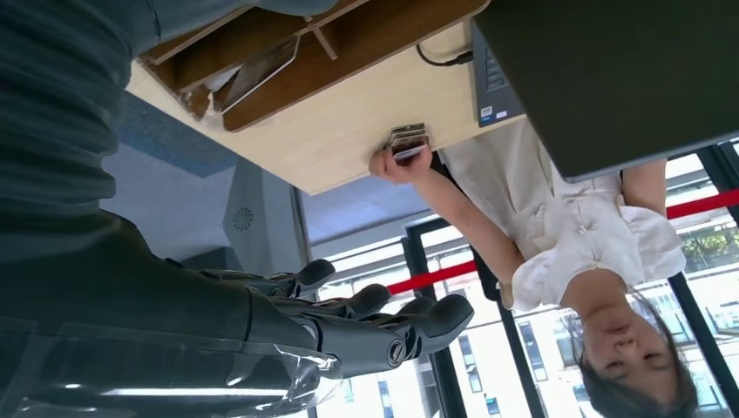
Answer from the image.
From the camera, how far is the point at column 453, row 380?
Looks like 324.8 centimetres.
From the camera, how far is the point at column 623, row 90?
Looks like 22.1 centimetres.
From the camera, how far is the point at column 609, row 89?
Looks like 22.5 centimetres.
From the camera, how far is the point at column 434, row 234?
Looks like 384.7 centimetres.
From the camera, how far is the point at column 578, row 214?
Looks like 80.2 centimetres.
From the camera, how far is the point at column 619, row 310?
Looks like 73.0 centimetres.
